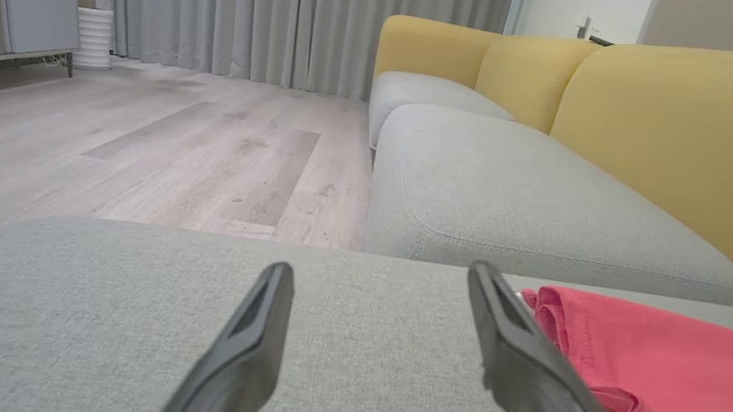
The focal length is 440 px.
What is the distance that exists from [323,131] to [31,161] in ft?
4.401

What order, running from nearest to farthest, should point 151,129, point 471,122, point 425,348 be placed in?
point 425,348 < point 471,122 < point 151,129

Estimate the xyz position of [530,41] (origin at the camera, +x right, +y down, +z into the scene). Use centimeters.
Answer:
(74.2, -74.2, 202.4)

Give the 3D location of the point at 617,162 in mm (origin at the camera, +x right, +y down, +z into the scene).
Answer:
(653, -114, 1138)

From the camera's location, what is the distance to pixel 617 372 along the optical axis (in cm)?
22.2

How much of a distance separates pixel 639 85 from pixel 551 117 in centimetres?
50.5

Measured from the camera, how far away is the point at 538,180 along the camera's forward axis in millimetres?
778

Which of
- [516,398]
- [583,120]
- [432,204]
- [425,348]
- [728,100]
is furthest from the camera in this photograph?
[583,120]

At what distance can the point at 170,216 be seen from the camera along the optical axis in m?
1.184

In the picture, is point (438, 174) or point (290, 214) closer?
point (438, 174)

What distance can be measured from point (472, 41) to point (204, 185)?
6.098 feet

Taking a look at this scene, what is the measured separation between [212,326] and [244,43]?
3560 mm

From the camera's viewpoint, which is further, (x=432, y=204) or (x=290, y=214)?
(x=290, y=214)

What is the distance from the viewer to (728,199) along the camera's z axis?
30.14 inches

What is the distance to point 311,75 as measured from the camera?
354.3cm

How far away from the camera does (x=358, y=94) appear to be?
357.8cm

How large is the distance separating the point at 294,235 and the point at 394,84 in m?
1.145

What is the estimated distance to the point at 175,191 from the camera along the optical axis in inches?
53.10

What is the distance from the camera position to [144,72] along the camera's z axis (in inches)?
119.62

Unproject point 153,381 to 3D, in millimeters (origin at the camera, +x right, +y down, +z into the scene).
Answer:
(-108, 89, 218)

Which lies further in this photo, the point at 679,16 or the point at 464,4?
the point at 464,4

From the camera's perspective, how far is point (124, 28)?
340.7cm

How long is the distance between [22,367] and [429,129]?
3.166 feet
